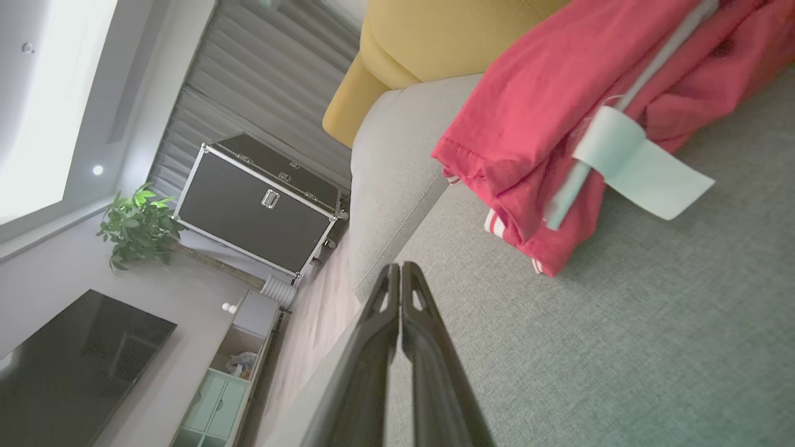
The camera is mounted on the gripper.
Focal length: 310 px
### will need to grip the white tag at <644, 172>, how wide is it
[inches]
1.0in.

